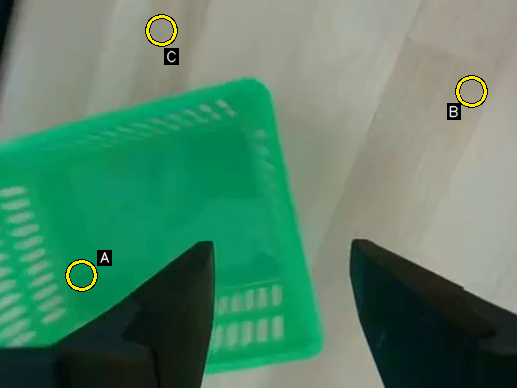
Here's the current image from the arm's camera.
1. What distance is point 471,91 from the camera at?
194 mm
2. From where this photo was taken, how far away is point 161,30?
198 mm
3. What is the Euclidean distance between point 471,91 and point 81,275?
222 mm
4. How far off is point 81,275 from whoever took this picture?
222 mm
